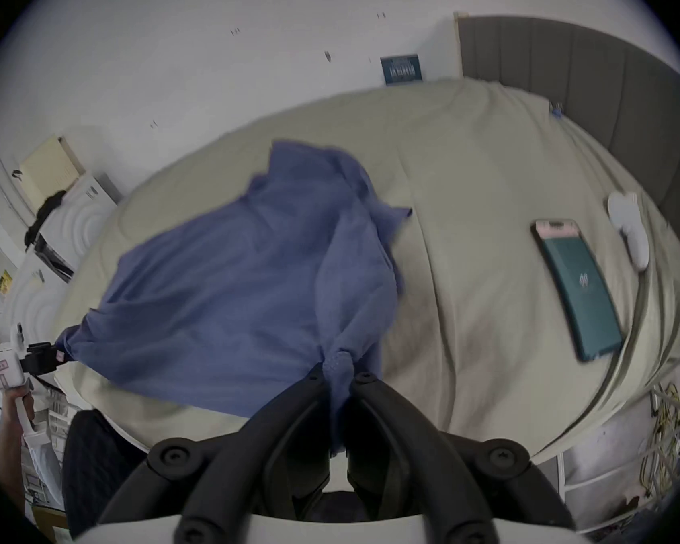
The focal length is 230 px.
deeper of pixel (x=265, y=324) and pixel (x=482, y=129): pixel (x=482, y=129)
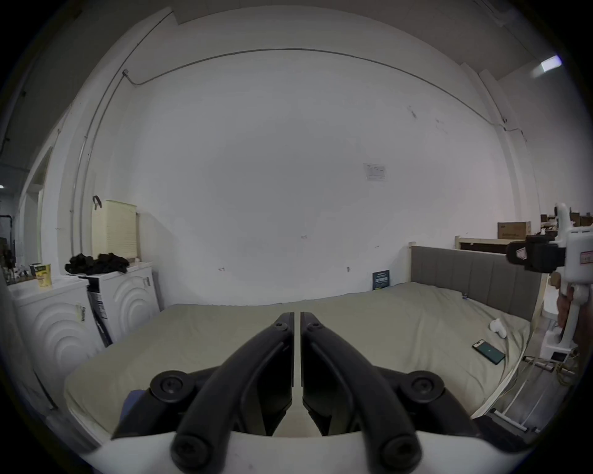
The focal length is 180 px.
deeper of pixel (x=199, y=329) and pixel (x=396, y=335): pixel (x=199, y=329)
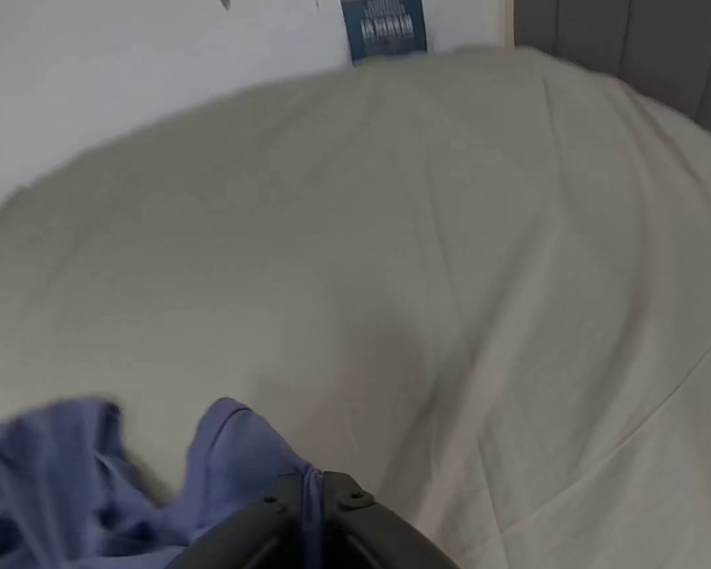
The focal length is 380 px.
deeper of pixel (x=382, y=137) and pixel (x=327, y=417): pixel (x=382, y=137)
